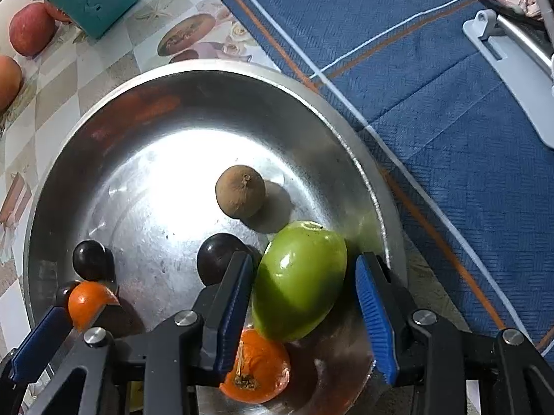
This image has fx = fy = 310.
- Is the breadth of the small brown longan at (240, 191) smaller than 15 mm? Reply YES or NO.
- NO
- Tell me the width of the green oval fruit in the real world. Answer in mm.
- approx. 34 mm
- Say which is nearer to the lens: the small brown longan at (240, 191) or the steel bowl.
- the small brown longan
